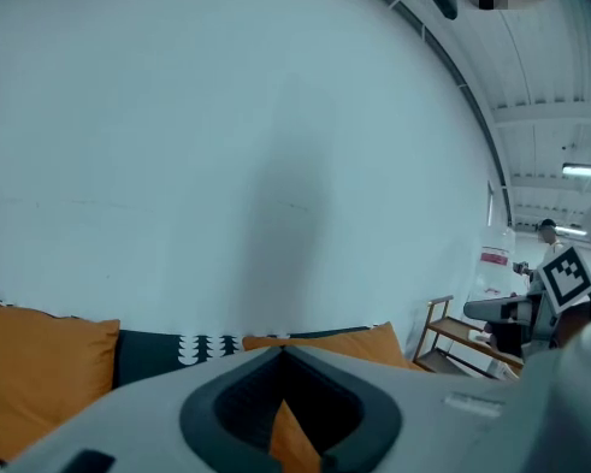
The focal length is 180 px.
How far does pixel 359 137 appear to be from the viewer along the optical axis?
1.866 feet

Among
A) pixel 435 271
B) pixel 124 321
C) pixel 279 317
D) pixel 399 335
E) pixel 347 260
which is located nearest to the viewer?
pixel 124 321

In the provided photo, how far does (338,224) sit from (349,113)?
375 millimetres

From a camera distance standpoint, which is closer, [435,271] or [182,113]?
[182,113]

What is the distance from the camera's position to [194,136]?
353mm

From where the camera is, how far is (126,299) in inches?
11.48

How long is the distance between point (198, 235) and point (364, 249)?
51.0 centimetres

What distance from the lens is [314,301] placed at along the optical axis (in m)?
0.525

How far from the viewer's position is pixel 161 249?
0.333 m

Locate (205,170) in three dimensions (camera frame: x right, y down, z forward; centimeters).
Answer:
(-19.8, -15.3, 37.0)

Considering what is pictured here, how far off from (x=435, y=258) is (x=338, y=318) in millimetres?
719

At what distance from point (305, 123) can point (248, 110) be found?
15.8 centimetres

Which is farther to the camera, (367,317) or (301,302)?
(367,317)

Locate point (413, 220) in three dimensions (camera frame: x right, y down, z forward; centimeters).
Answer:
(51.9, -7.8, 74.3)

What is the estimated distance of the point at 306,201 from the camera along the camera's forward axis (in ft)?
1.611

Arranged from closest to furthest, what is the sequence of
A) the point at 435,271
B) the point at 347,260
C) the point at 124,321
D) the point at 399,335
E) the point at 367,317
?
the point at 124,321 → the point at 347,260 → the point at 367,317 → the point at 399,335 → the point at 435,271

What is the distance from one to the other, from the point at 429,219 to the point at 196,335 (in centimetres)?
106.8

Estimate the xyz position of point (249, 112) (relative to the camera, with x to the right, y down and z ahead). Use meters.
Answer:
(-0.107, -0.314, 0.406)

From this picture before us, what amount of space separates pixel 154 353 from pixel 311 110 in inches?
29.37

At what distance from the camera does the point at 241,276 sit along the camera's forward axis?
16.47 inches

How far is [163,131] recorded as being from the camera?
32.0 cm

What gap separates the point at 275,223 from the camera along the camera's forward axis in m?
0.453

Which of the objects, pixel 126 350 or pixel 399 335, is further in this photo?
pixel 399 335
